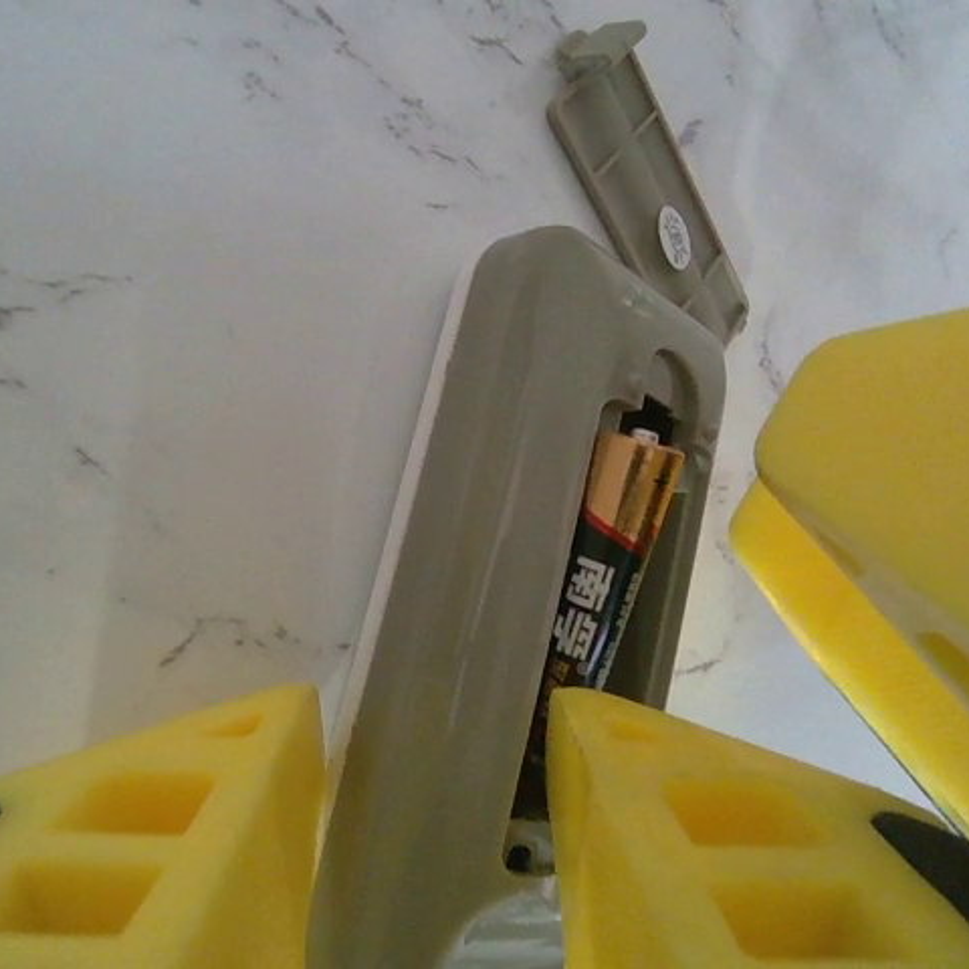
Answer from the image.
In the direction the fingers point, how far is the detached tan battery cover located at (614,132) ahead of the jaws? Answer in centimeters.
7.3 centimeters
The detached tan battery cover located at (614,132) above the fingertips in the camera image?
Yes
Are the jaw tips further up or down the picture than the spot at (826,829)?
Up
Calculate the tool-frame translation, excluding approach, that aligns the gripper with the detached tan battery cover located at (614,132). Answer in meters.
Right by 0.028 meters / up by 0.059 meters
